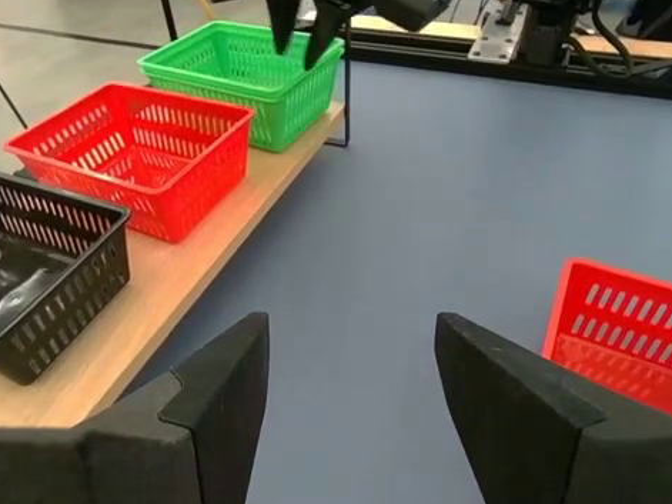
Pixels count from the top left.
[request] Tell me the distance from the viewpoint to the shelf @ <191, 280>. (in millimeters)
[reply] 297 millimeters
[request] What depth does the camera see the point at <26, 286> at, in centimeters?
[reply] 30.0 centimeters
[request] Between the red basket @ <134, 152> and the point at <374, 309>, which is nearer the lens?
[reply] the point at <374, 309>
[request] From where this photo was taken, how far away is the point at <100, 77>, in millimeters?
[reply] 2771 millimeters
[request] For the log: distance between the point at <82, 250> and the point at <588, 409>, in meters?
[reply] 0.316 meters
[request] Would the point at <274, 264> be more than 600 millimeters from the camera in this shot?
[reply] no
